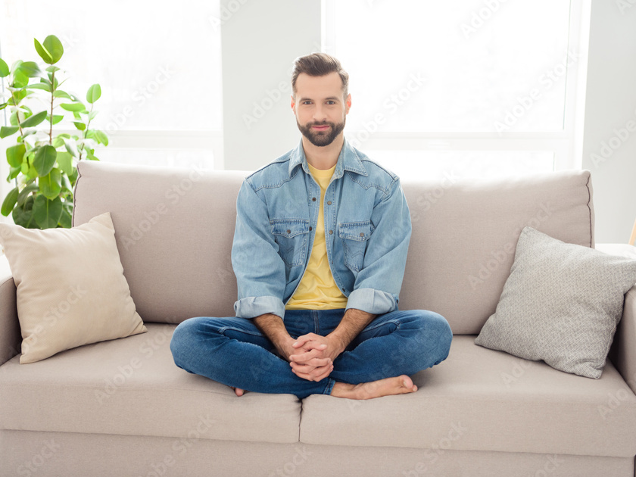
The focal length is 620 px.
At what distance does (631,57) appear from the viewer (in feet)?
9.44

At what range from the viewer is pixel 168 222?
205 centimetres

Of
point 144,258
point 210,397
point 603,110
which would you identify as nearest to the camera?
point 210,397

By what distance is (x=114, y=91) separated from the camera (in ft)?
11.1

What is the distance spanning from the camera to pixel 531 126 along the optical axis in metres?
3.16

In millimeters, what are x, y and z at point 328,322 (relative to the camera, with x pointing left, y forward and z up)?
(-33, 1845, -253)

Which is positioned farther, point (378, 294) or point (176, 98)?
point (176, 98)

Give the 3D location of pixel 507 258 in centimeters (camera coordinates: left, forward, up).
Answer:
(-61, 197, -6)

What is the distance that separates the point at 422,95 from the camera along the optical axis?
10.5 feet

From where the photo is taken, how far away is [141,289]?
2044mm

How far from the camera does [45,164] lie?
2.68 metres

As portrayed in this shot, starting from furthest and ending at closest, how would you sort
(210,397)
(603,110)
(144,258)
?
(603,110) > (144,258) > (210,397)

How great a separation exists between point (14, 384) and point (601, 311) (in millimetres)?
1596

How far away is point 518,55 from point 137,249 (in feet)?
7.05

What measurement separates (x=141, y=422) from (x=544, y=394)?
105 cm

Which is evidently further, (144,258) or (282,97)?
(282,97)

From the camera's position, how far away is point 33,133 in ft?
9.57

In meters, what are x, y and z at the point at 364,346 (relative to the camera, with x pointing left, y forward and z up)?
(-0.13, 1.67, -0.29)

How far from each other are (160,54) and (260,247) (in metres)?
1.89

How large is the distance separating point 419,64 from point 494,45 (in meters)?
0.38

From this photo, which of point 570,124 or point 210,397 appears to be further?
point 570,124

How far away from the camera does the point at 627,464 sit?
5.20ft

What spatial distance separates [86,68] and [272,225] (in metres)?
2.01
